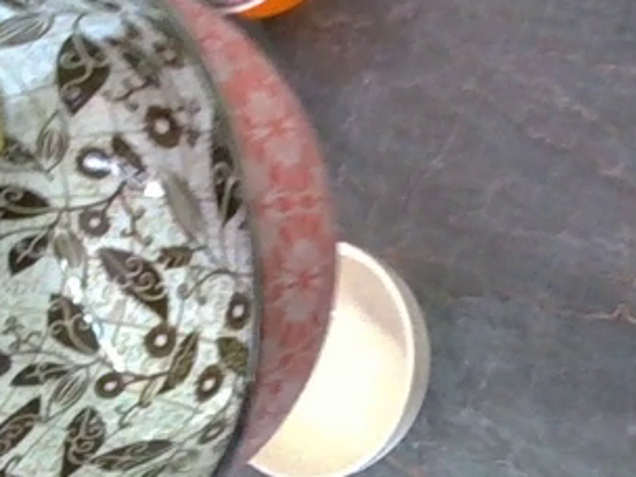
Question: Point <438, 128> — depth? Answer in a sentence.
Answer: I'd say 44.0 cm.

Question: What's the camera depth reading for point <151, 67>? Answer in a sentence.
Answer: I'd estimate 18.8 cm.

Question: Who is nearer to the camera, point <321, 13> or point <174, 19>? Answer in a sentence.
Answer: Pretty sure it's point <174, 19>.

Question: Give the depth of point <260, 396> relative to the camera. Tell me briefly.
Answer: Depth: 13.0 cm.

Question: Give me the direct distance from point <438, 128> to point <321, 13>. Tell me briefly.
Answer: Best guess: 11.4 cm.

